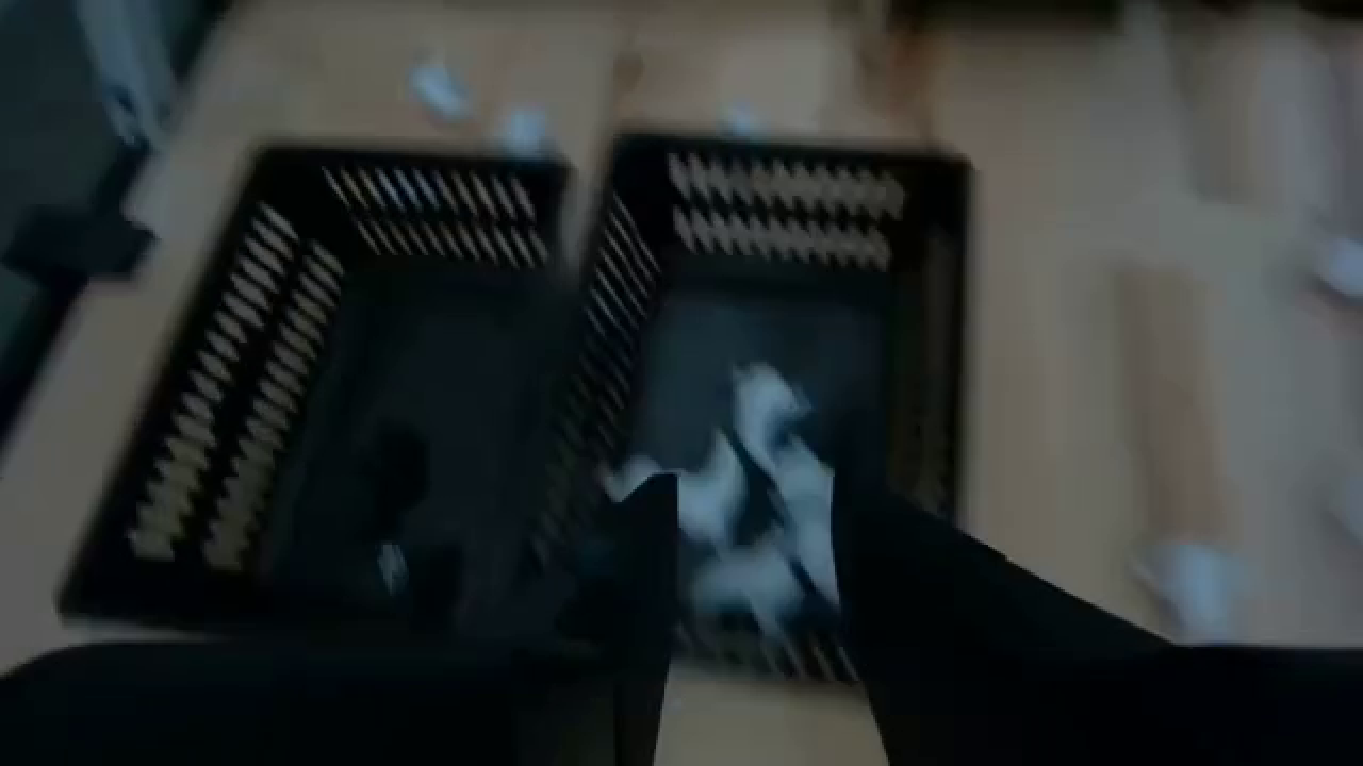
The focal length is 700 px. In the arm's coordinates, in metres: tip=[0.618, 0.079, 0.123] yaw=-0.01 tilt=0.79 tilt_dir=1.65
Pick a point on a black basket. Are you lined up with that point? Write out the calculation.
Black basket: pixel (778, 254)
Spot straight below the gripper: (750, 597)
Offset right in the image ≈ 0.013 m
Offset up in the image ≈ 0.117 m
Image right, in the arm's axes = (cos(yaw), sin(yaw)) = (cos(-0.01), sin(-0.01)) = (1.000, -0.010)
Image up, in the arm's axes = (-sin(yaw), cos(yaw)) = (0.010, 1.000)
Move = offset right × image right + offset up × image up = 0.013 × (1.000, -0.010) + 0.117 × (0.010, 1.000) = (0.014, 0.117) m
Target = tip + move = (0.618, 0.079) + (0.014, 0.117) = (0.632, 0.196) m
Length of the move = √(0.014² + 0.117²) = 0.118 m
Lined up (within 0.02 m)? 0.118 ≥ 0.02, so no
